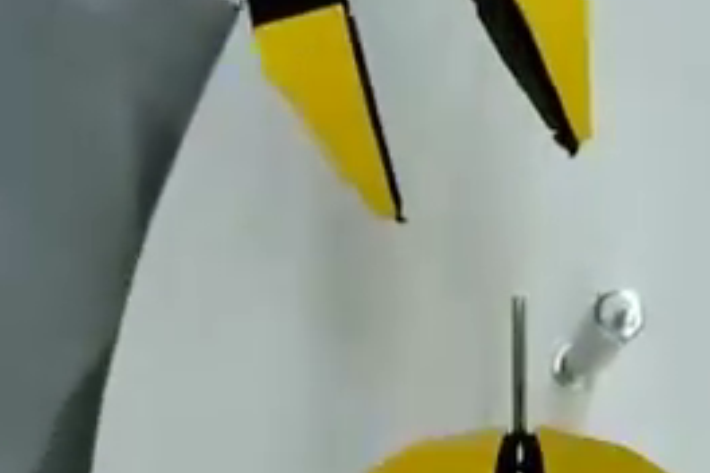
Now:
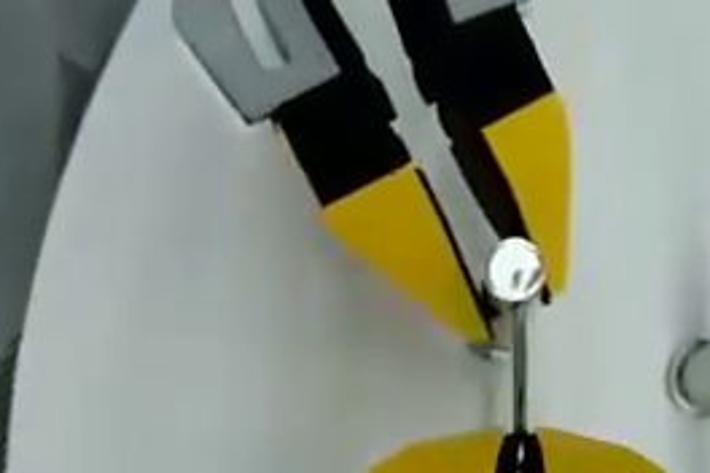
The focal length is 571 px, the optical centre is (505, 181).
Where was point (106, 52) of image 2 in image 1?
[192, 103]
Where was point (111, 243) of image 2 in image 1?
[201, 280]
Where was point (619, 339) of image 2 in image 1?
[685, 371]
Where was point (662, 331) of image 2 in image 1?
out of view
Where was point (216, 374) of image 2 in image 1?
[310, 405]
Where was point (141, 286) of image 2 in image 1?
[233, 321]
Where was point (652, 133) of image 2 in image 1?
[708, 186]
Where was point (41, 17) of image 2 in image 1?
[122, 60]
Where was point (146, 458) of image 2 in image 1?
out of view
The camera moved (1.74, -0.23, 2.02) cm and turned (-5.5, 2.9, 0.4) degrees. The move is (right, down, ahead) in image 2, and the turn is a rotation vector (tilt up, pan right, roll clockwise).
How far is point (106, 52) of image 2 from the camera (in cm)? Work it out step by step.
Match in image 1: (192, 103)
Lens distortion: too large to triangulate
Estimated depth ≈ 22.8 cm
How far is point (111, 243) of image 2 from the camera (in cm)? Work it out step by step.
Match in image 1: (201, 280)
Lens distortion: too large to triangulate
Estimated depth ≈ 17.2 cm
